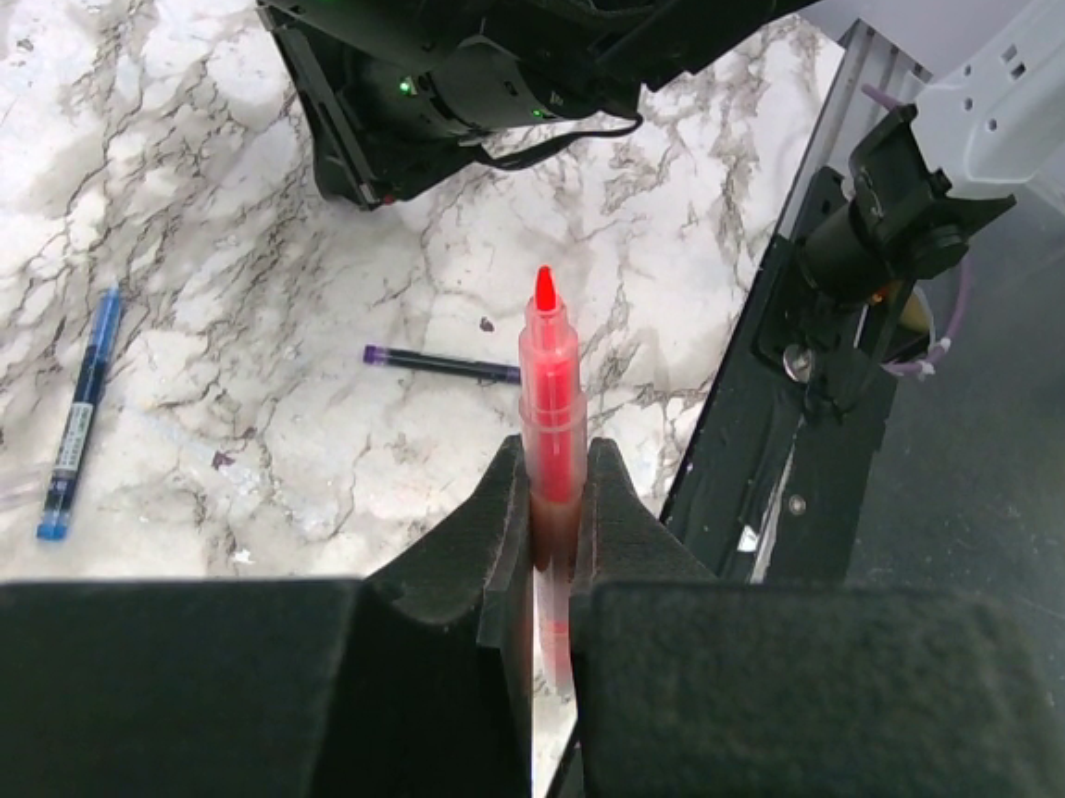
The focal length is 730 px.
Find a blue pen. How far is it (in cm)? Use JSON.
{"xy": [63, 484], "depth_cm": 29.9}
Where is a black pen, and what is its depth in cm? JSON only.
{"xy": [376, 354], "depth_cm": 37.9}
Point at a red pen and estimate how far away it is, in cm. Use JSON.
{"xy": [552, 408], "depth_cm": 9.9}
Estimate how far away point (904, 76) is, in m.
0.689
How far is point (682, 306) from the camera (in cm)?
47.8
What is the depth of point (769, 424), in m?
0.468
